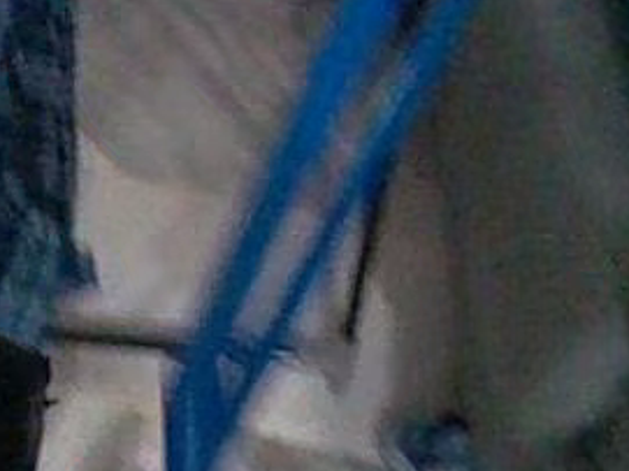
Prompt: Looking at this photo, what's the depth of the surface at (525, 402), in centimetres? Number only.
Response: 61.8

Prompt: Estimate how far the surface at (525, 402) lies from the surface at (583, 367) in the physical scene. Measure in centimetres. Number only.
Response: 6.0

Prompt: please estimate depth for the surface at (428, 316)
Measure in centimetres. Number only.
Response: 103.9

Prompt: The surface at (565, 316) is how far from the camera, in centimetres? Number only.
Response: 59.0

